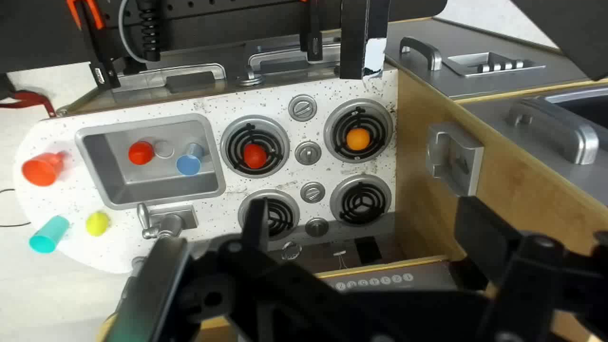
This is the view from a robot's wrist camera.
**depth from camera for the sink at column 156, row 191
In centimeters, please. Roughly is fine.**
About 74 cm from the camera.

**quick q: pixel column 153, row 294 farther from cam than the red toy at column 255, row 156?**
No

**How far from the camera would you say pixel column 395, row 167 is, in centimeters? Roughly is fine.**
Maybe 71 cm.

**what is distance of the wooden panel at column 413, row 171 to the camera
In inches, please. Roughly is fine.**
24 in from the camera.

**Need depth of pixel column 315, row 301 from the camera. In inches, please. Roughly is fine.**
About 3 in from the camera.

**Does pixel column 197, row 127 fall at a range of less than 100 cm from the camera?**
Yes

